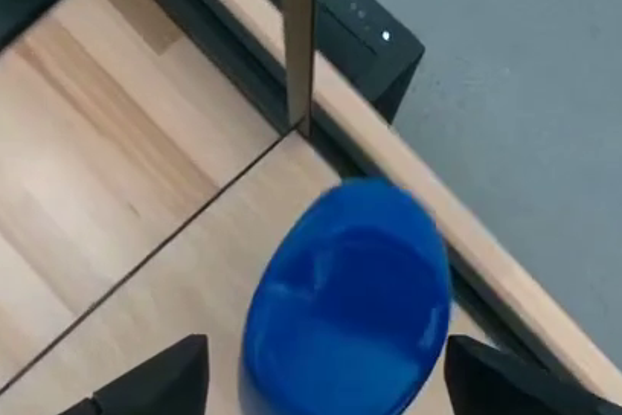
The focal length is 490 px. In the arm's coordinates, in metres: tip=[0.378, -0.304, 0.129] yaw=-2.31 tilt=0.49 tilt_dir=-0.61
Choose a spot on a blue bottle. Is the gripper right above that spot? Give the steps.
Blue bottle: at (346, 318)
Spot straight below the gripper: (332, 353)
Gap right in the image ≈ 0.002 m
Gap up in the image ≈ 0.008 m
Image right, in the arm's axes = (cos(yaw), sin(yaw)) = (cos(-2.31), sin(-2.31)) = (-0.674, -0.739)
Image up, in the arm's axes = (-sin(yaw), cos(yaw)) = (0.739, -0.674)
Move = gap right × image right + gap up × image up = 0.002 × (-0.674, -0.739) + 0.008 × (0.739, -0.674) = (0.005, -0.007) m
New position = tip + move = (0.378, -0.304) + (0.005, -0.007) = (0.383, -0.311) m
Length of the move = √(0.005² + (-0.007)²) = 0.009 m
Lined up (within 0.02 m)? 0.009 < 0.02, so yes
